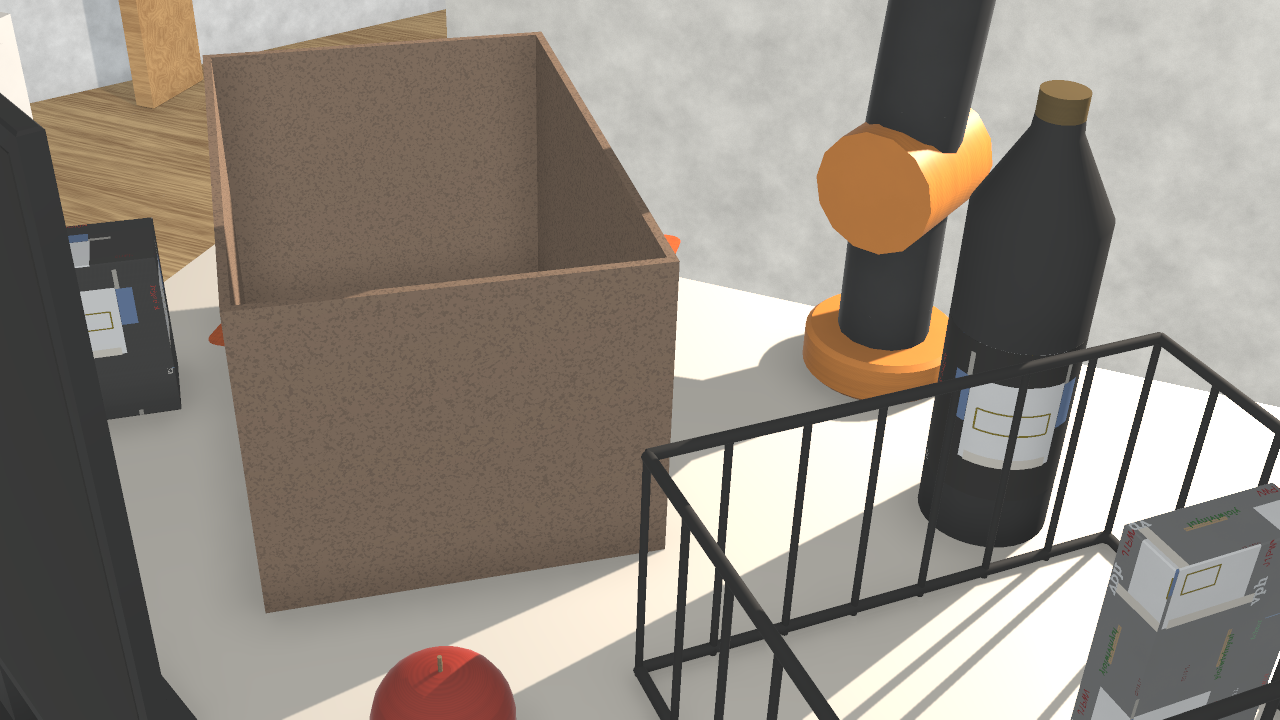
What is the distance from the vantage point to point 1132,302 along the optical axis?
1512mm

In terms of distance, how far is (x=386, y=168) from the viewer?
1167 mm

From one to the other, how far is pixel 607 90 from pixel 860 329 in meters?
0.607

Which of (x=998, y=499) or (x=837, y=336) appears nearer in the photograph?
(x=998, y=499)

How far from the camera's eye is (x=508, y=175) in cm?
120.0

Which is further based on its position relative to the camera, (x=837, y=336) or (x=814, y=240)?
(x=814, y=240)

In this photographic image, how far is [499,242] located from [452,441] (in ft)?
1.293

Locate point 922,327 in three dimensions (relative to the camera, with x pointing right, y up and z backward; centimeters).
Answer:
(21.8, 2.5, -111.3)

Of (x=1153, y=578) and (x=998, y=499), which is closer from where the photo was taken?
(x=1153, y=578)

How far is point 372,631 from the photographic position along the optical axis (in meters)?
0.890

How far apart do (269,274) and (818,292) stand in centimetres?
68.3

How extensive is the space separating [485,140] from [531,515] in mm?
386

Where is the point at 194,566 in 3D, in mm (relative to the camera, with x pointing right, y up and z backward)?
(-289, -134, -935)

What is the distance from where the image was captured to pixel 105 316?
102.0 centimetres

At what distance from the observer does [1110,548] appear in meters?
0.977

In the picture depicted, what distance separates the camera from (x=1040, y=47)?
1412 millimetres

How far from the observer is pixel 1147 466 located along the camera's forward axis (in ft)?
3.462
